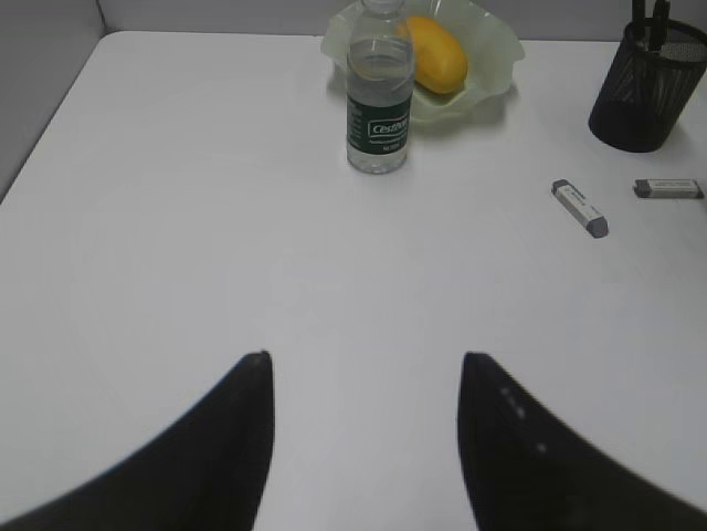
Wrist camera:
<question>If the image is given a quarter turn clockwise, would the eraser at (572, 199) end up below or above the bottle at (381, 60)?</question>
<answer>Below</answer>
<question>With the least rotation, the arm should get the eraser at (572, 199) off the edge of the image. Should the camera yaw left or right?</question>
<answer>Left</answer>
